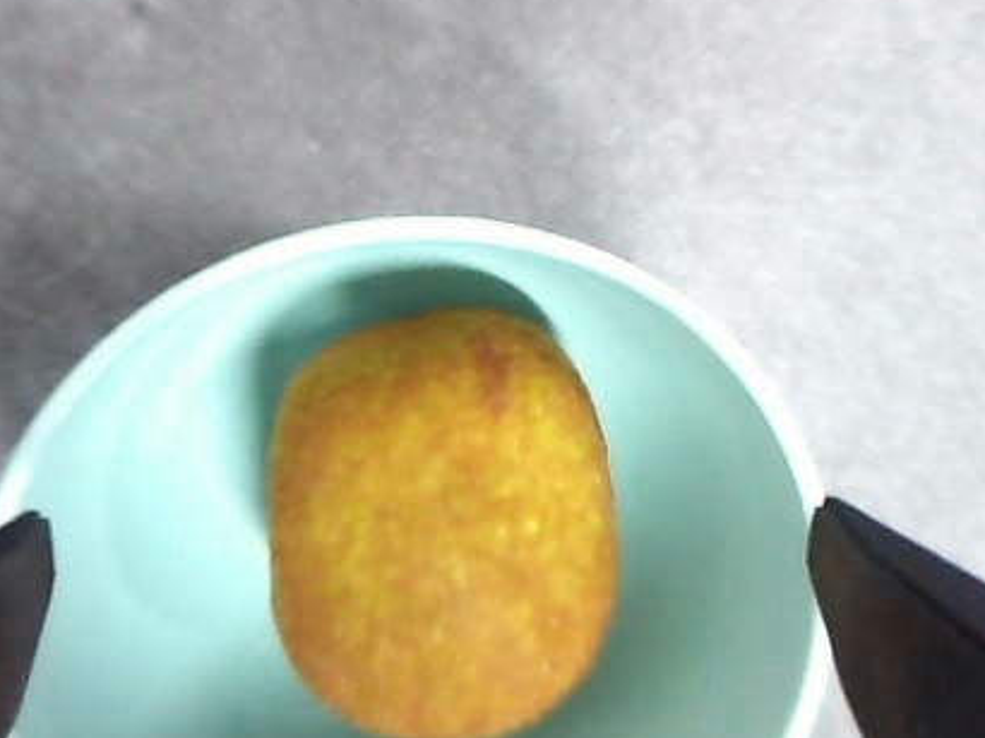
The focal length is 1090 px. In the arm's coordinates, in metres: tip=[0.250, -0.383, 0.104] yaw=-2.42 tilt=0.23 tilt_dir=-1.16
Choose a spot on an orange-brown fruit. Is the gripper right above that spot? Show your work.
Orange-brown fruit: pixel (443, 520)
Where the gripper would land: (425, 440)
Offset right in the image ≈ 0.003 m
Offset up in the image ≈ -0.012 m
Image right, in the arm's axes = (cos(yaw), sin(yaw)) = (cos(-2.42), sin(-2.42)) = (-0.751, -0.661)
Image up, in the arm's axes = (-sin(yaw), cos(yaw)) = (0.661, -0.751)
Move = offset right × image right + offset up × image up = 0.003 × (-0.751, -0.661) + (-0.012) × (0.661, -0.751) = (-0.010, 0.007) m
Goal = tip + move = (0.250, -0.383) + (-0.010, 0.007) = (0.240, -0.376) m
Length of the move = √((-0.010)² + 0.007²) = 0.012 m
Lined up (within 0.02 m)? 0.012 < 0.02, so yes
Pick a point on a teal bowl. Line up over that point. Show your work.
Teal bowl: pixel (157, 491)
Where the gripper would land: (425, 440)
Offset right in the image ≈ -0.045 m
Offset up in the image ≈ -0.016 m
Image right, in the arm's axes = (cos(yaw), sin(yaw)) = (cos(-2.42), sin(-2.42)) = (-0.751, -0.661)
Image up, in the arm's axes = (-sin(yaw), cos(yaw)) = (0.661, -0.751)
Move = offset right × image right + offset up × image up = -0.045 × (-0.751, -0.661) + (-0.016) × (0.661, -0.751) = (0.023, 0.042) m
Goal = tip + move = (0.250, -0.383) + (0.023, 0.042) = (0.273, -0.341) m
Length of the move = √(0.023² + 0.042²) = 0.048 m
Lined up before moving (within 0.02 m)? 0.048 ≥ 0.02, so no
